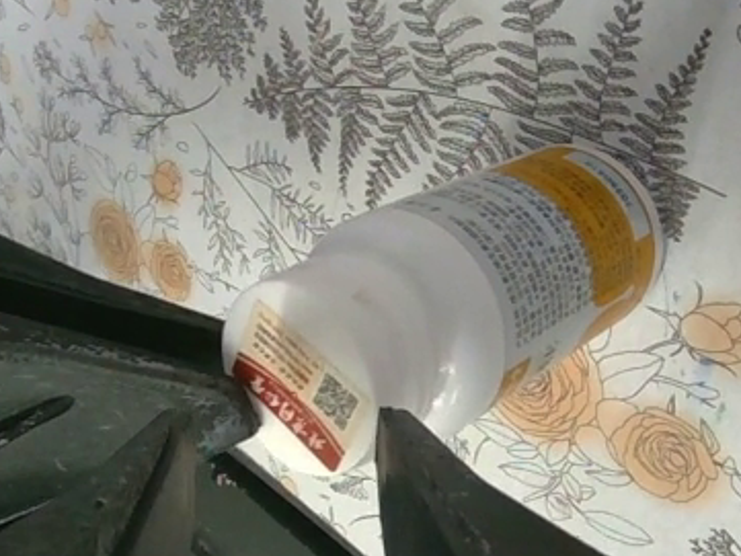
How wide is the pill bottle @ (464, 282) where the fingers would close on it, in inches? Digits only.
1.8
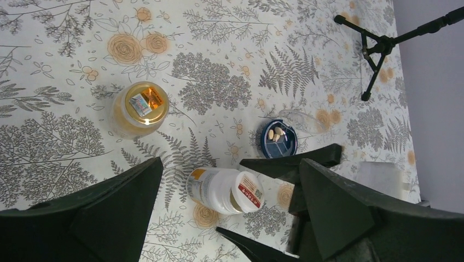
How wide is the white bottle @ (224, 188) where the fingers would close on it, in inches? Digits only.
1.8
